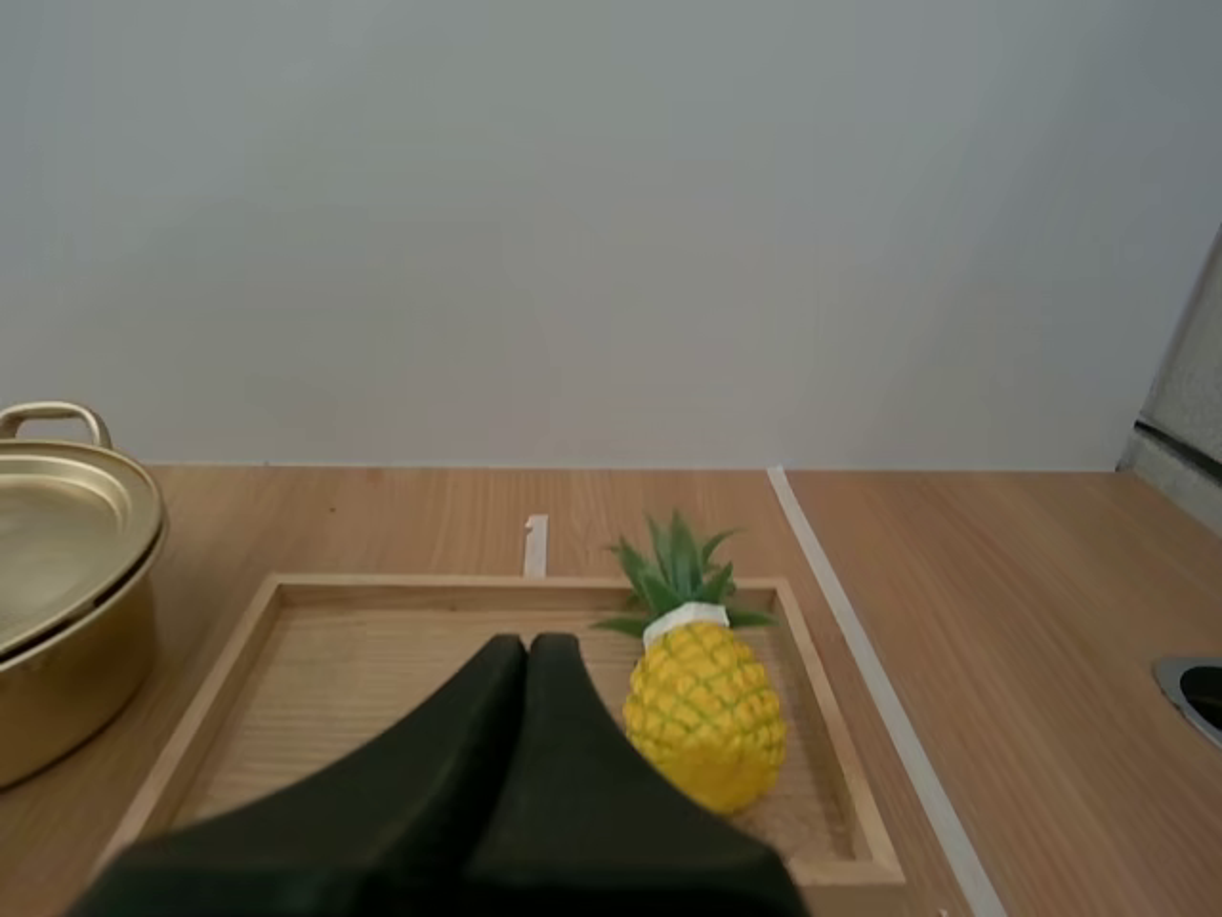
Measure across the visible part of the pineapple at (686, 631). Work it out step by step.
Real span ≈ 12.5 cm
Opposite edges: (657, 526), (736, 809)
Apparent span = √((736 − 657)² + (809 − 526)²) = 294 px
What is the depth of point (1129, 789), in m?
0.31
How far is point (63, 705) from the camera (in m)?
0.28
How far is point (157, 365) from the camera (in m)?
0.47
